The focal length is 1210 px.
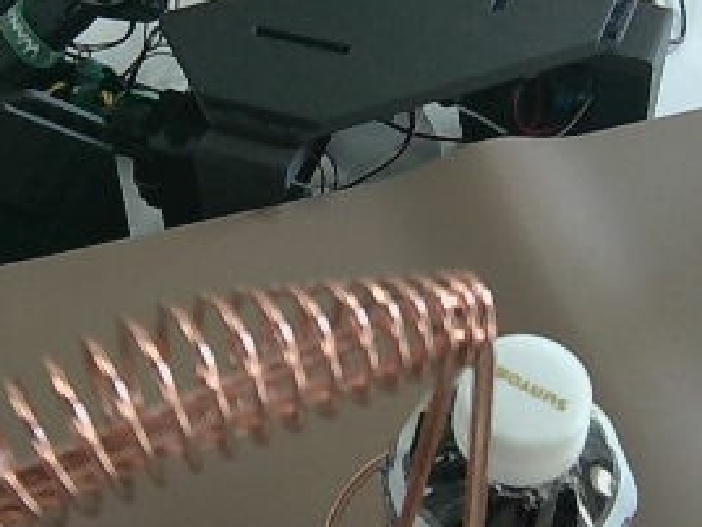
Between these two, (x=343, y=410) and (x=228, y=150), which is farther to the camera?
(x=228, y=150)

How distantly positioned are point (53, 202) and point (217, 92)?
4.00 inches

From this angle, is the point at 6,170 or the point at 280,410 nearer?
the point at 280,410

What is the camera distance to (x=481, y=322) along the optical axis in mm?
169

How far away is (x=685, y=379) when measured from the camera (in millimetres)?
529

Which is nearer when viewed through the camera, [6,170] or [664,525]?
[664,525]

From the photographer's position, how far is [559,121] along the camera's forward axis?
66.4 cm

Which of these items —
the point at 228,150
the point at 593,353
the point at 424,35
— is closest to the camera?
the point at 593,353

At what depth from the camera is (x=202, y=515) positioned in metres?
0.49

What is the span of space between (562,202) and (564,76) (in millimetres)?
87

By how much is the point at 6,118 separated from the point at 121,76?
0.20 metres

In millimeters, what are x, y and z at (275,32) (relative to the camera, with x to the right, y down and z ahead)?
(-39, -119, 626)

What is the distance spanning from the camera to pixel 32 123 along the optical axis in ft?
1.87

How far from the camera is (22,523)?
0.14m

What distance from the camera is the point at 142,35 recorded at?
0.77 meters

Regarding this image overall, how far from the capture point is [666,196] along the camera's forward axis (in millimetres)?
592

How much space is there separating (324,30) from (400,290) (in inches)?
18.93

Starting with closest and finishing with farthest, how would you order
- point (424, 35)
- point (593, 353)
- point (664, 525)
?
1. point (664, 525)
2. point (593, 353)
3. point (424, 35)

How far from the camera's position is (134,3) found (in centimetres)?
70.1

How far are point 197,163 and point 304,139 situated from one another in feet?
0.18

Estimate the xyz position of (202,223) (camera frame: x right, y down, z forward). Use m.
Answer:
(-0.071, -0.019, 0.576)

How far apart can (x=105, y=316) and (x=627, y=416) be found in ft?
0.76

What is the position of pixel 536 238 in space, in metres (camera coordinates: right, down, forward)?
(0.087, -0.012, 0.574)
